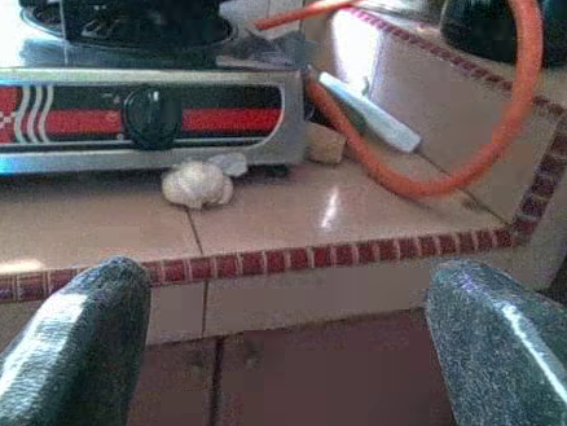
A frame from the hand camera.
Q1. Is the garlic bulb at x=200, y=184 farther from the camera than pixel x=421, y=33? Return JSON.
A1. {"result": false}

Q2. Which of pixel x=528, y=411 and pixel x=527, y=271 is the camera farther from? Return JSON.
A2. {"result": "pixel x=527, y=271"}

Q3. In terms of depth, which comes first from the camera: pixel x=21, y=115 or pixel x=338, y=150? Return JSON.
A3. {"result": "pixel x=21, y=115"}

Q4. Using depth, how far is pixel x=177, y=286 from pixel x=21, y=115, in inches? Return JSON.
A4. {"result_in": 6.9}

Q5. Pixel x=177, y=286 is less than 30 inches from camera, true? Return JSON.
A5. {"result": true}

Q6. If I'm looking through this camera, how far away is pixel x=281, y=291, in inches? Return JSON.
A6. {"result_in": 16.0}

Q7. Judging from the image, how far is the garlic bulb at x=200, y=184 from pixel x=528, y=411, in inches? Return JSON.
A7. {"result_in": 14.3}

